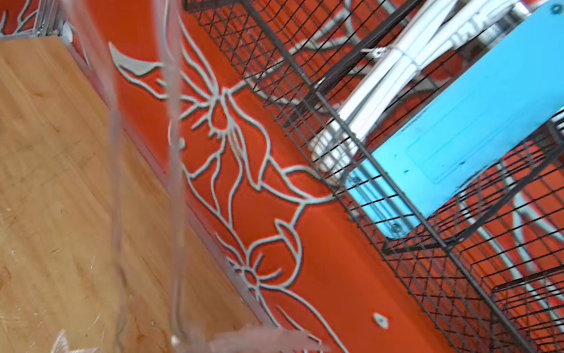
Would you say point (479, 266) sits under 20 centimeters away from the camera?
nope

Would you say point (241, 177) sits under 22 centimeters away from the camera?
nope

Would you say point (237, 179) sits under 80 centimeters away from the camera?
yep

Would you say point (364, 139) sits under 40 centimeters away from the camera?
yep

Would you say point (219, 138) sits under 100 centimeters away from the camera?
yep

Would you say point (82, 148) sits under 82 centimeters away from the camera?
yep

